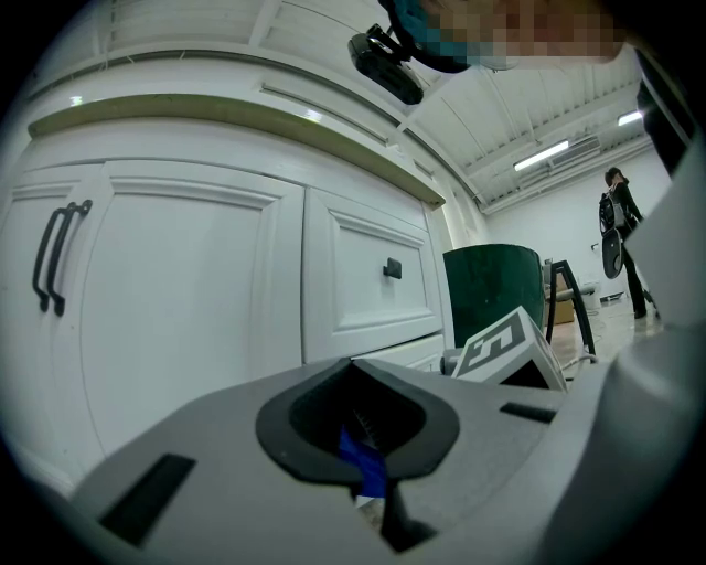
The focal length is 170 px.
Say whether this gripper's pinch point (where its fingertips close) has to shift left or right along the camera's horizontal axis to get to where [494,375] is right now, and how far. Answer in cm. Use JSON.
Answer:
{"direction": "right", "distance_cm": 6.3}

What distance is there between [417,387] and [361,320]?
154 millimetres

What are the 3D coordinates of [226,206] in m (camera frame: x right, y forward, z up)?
(-0.145, 0.155, 0.085)

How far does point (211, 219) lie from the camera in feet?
0.472

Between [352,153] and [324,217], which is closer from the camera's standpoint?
[324,217]

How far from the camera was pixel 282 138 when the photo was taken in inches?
8.09

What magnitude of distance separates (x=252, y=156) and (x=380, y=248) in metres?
0.238

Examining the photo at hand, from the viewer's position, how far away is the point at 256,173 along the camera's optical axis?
0.577 feet

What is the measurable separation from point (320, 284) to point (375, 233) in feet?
0.446

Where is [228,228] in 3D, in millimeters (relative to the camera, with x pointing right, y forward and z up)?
(-136, 154, 57)

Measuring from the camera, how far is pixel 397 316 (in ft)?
0.857

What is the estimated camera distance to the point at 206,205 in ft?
0.465

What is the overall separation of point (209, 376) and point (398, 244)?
1.094 ft

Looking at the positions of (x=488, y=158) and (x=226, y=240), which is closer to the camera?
(x=226, y=240)

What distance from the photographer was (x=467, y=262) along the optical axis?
57.5cm

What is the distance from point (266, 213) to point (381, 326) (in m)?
0.214

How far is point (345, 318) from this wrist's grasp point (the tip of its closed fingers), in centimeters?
10.1

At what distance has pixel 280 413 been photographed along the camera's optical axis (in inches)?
1.97

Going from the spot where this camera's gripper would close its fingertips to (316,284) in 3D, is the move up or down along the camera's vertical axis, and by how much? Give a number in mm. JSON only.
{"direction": "up", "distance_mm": 50}

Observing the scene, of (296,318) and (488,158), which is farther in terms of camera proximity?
(488,158)

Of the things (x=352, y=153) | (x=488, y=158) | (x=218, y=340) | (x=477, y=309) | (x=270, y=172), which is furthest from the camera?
(x=488, y=158)

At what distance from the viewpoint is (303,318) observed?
179 mm

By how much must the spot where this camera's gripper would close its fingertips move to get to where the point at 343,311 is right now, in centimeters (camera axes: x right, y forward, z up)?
(-2.0, 10.0, 1.4)

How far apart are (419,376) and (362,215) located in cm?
23.9

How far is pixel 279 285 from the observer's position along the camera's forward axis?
0.560ft

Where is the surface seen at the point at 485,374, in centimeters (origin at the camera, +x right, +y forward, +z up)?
(6.9, 6.7, -4.9)

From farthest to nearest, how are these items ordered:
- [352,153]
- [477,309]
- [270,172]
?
[477,309] → [352,153] → [270,172]
